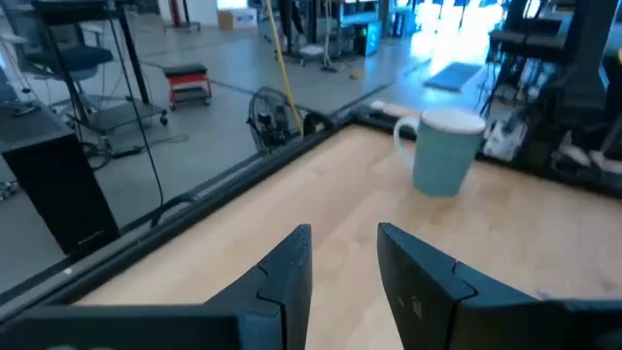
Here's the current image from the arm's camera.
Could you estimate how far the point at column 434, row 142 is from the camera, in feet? 1.5 feet
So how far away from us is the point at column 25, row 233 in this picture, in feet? 5.4 feet
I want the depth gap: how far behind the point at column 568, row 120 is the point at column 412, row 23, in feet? 15.0 feet
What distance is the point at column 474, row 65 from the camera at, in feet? 14.3 feet
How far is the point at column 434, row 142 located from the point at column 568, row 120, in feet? 0.8 feet
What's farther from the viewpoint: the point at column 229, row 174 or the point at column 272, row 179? the point at column 229, row 174
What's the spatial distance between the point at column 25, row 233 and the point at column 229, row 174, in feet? 3.7 feet
